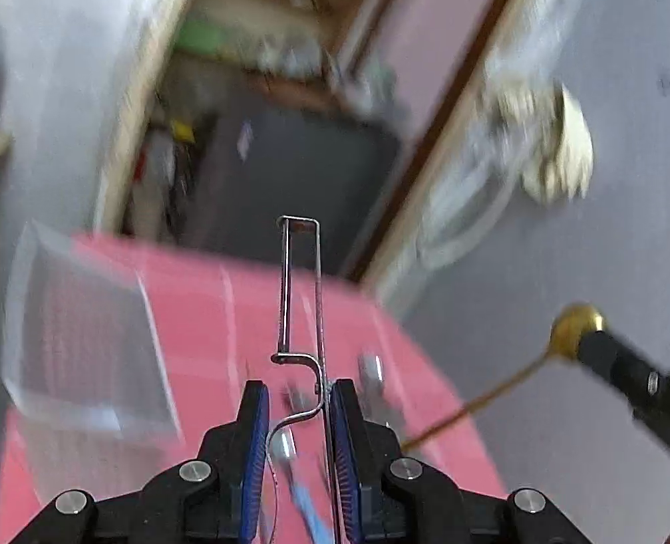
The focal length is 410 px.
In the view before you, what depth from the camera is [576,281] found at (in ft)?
2.417

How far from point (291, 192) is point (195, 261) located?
2.607ft

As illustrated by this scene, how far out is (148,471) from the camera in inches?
6.72

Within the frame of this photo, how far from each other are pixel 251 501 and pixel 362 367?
1.353ft

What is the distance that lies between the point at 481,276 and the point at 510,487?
1.657 ft

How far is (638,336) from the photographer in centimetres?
59.7

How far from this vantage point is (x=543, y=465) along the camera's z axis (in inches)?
27.53

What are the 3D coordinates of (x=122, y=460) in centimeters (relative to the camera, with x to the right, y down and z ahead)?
(-9.7, 8.7, 15.6)

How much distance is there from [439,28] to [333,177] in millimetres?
718

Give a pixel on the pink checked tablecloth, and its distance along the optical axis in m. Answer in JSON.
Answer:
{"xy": [205, 303], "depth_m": 0.438}

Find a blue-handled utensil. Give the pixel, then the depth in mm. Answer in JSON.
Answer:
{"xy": [311, 515], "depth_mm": 288}

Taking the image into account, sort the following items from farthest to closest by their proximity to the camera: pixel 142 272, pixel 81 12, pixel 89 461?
pixel 81 12
pixel 142 272
pixel 89 461

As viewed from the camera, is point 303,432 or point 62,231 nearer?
point 303,432

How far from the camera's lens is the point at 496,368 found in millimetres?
872

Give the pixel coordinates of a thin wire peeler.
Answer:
(313, 306)

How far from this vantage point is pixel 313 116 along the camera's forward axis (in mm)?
1141

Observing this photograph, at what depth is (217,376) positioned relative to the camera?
0.381m

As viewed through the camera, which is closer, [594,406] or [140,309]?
[140,309]

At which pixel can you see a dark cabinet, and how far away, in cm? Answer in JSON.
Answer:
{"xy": [297, 182], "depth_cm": 125.0}

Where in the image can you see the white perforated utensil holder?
(79, 335)

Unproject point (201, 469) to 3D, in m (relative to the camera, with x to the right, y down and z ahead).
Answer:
(-0.027, 0.041, 0.075)

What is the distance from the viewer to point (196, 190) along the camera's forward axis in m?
1.601
